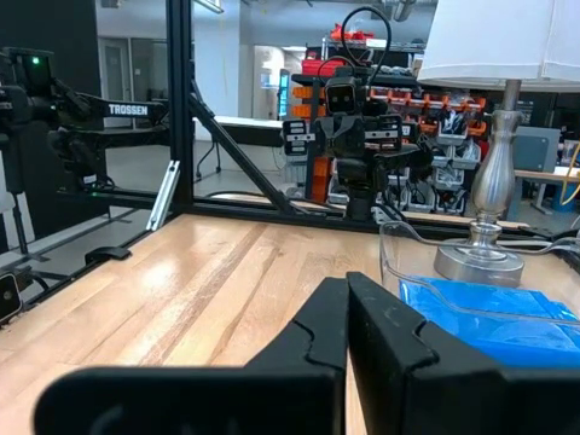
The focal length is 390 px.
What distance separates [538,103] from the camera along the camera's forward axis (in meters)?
2.623

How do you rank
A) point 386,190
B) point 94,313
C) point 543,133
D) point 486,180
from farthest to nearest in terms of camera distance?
point 543,133, point 386,190, point 486,180, point 94,313

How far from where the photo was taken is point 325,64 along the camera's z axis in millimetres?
2299

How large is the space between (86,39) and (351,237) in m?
2.168

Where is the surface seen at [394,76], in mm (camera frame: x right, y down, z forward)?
(561, -754, 2067)

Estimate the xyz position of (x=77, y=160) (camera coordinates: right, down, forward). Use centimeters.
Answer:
(-43.0, -11.7, 80.9)

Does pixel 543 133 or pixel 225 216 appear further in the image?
pixel 543 133

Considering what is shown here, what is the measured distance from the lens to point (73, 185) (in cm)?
87.4

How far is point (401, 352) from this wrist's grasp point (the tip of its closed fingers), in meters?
0.046

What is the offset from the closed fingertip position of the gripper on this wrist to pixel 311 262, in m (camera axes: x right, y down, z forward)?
(0.018, 0.051, 0.500)

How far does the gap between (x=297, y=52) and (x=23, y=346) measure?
4.227m

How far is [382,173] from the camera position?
2.349ft

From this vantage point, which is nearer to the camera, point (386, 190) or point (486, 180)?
point (486, 180)

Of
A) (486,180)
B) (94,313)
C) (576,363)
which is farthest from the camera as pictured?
(486,180)

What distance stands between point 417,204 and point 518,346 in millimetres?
1872

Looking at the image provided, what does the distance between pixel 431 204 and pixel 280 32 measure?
9.303 feet

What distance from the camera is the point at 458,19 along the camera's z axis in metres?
0.487

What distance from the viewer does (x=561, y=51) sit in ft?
1.253

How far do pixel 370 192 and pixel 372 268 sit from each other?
0.652 ft

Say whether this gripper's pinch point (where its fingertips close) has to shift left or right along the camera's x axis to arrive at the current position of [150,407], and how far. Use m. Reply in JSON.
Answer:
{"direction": "left", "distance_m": 0.028}

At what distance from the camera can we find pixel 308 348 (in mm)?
63

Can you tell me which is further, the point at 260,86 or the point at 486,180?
the point at 260,86

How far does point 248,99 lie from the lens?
4301 millimetres

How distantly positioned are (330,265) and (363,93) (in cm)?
28.4

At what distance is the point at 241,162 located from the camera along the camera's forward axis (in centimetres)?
75.6

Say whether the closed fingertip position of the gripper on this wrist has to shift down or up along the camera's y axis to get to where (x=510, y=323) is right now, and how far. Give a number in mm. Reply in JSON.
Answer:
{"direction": "down", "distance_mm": 88}

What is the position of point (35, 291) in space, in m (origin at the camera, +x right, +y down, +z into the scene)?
(-0.323, 0.095, 0.506)
